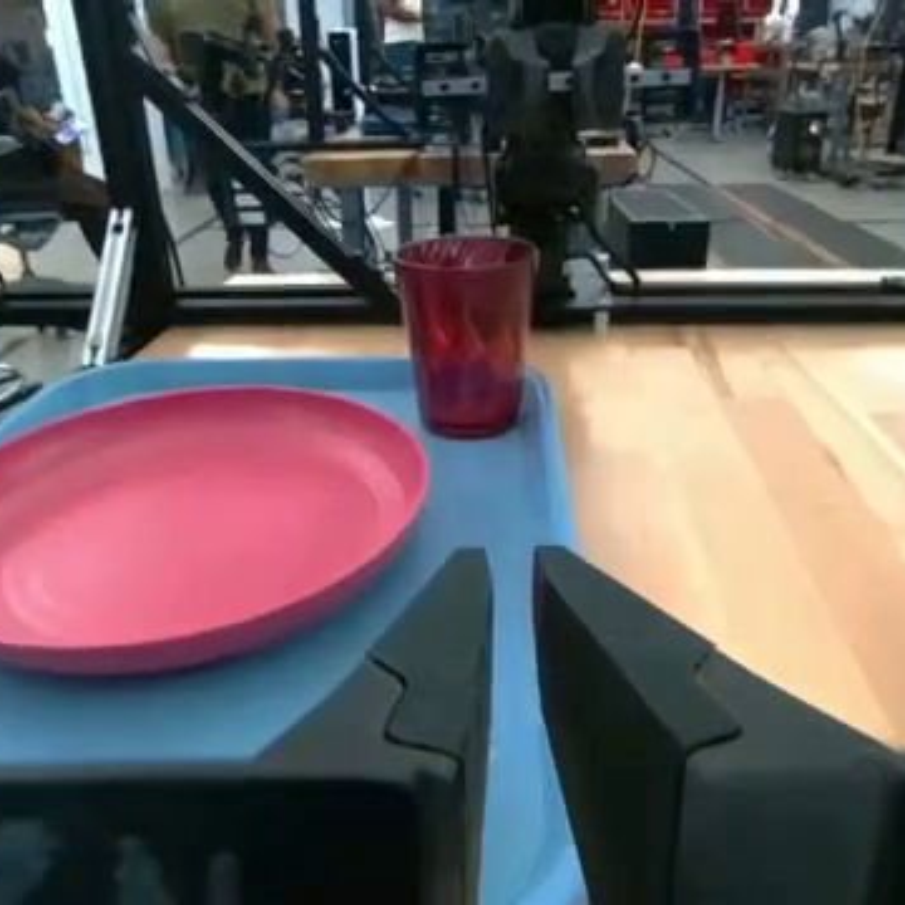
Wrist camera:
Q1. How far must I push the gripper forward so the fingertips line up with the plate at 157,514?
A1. 11.8 in.

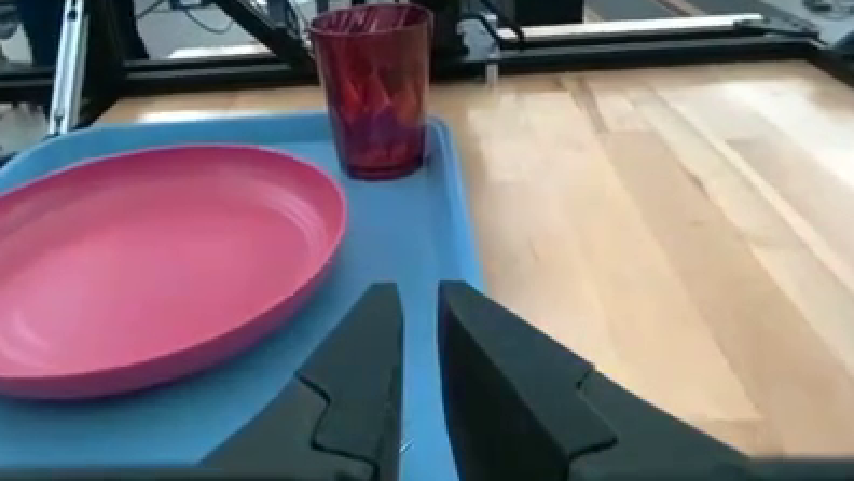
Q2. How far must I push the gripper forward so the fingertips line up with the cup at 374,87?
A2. 14.9 in.

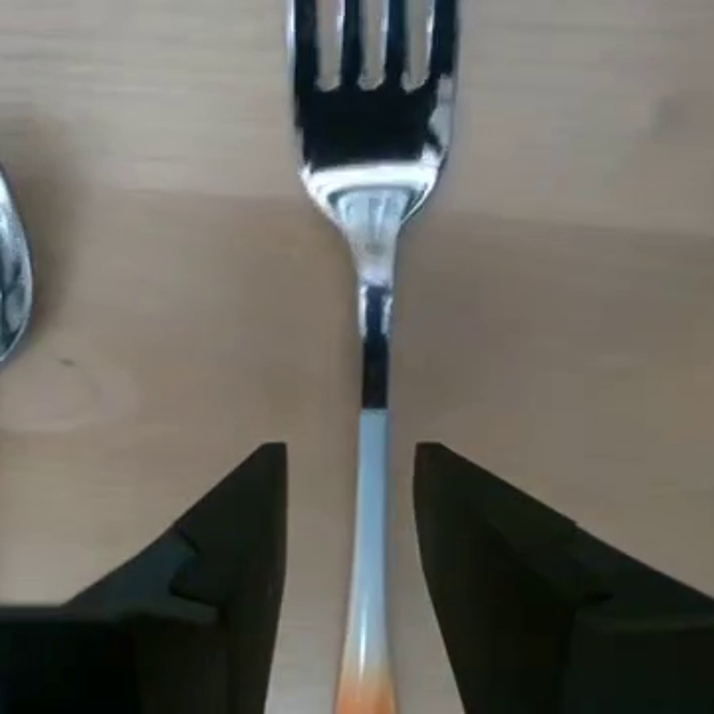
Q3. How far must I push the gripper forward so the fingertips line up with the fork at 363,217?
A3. 0.6 in.

